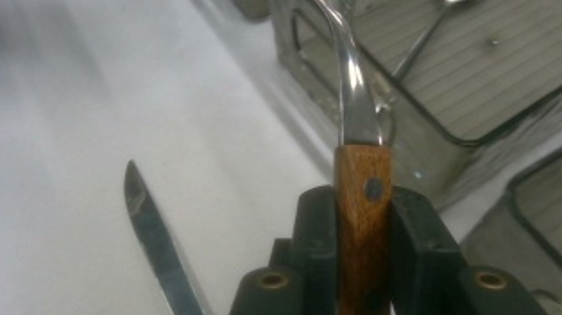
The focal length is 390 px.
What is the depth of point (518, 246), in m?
0.137
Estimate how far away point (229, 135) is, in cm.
23.5
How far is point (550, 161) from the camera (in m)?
0.216
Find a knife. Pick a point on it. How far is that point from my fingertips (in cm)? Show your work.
Where the fingertips would meet: pixel (355, 214), depth ≈ 11.2 cm
Knife: pixel (181, 294), depth ≈ 18.8 cm
Forward = object depth - fingertip depth = 18.8 - 11.2 = 7.6 cm
Right of the fingertips ≈ -7.8 cm
Down from the fingertips ≈ 4.3 cm
Distance = √(forward² + right² + down²) = √(7.6² + (-7.8)² + 4.3²) = 11.7 cm
